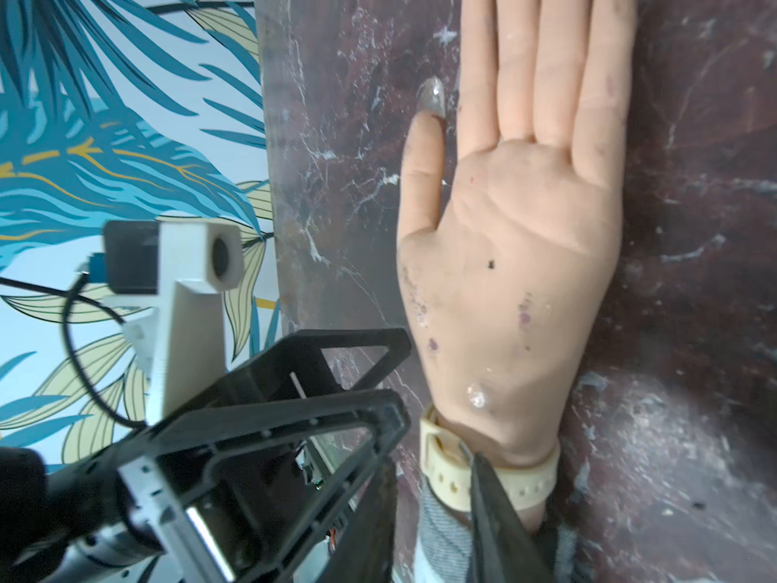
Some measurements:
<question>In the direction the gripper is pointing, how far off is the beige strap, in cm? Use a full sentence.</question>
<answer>Moving straight along its axis, the tool tip reaches the level of the beige strap after 1.5 centimeters.</answer>
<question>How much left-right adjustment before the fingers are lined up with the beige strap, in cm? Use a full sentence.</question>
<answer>Centering the tool tip on the beige strap calls for a sideways translation of 0.4 centimeters to the right.</answer>
